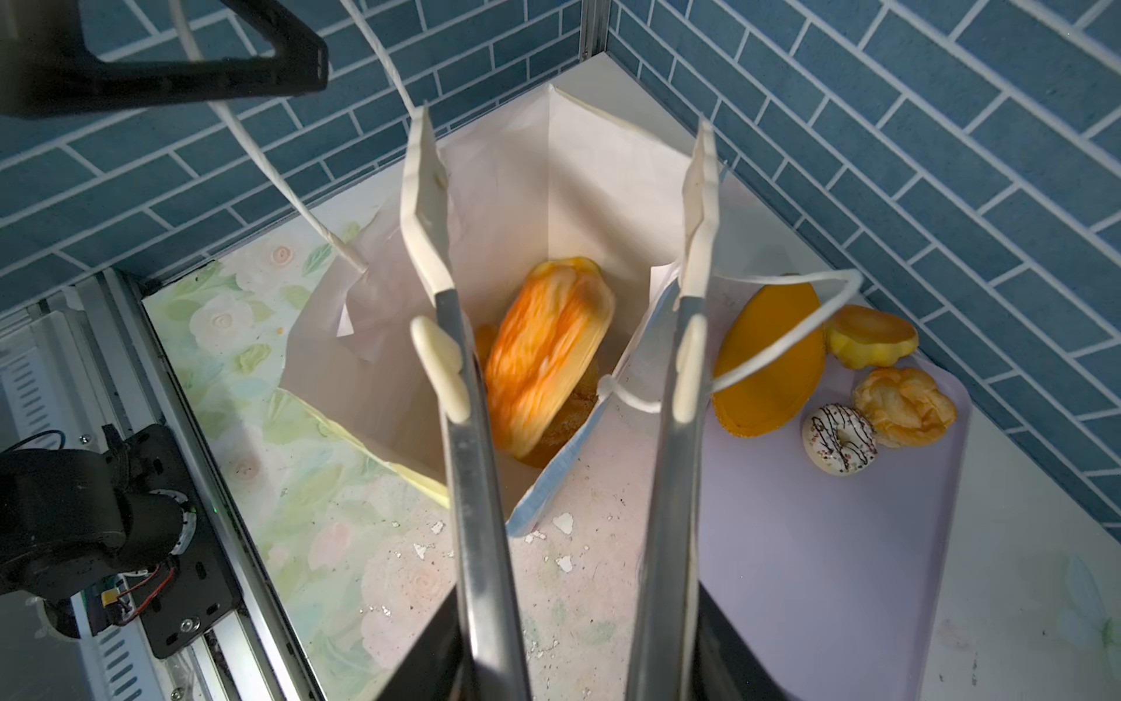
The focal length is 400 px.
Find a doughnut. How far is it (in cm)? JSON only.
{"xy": [838, 436], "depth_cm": 41.9}
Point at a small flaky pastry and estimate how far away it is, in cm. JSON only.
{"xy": [558, 317], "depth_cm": 25.3}
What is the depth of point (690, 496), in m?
0.075
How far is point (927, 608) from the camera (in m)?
0.391
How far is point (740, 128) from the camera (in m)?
0.538
